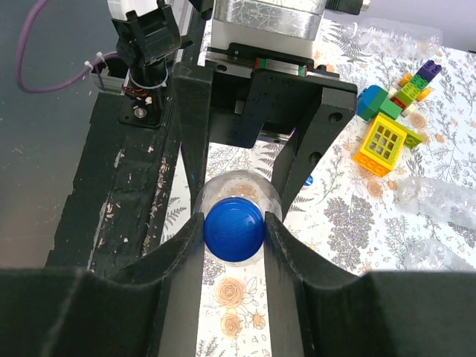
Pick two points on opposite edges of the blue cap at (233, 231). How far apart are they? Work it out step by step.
True size ≈ 3.0 cm
Opposite edges: (232, 261), (236, 197)
Size in the image = √((236 - 232)² + (261 - 197)²) = 64 px
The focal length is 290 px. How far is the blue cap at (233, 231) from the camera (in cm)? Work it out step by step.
Distance from the camera = focal length · true size / size in the image = 290 · 3.0 / 64 = 13.6 cm
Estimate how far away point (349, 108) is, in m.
0.159
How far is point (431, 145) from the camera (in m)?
0.578
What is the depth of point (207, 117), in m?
0.173
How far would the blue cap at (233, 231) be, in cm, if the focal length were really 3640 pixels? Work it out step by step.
Distance from the camera = focal length · true size / size in the image = 3640 · 3.0 / 64 = 170.6 cm
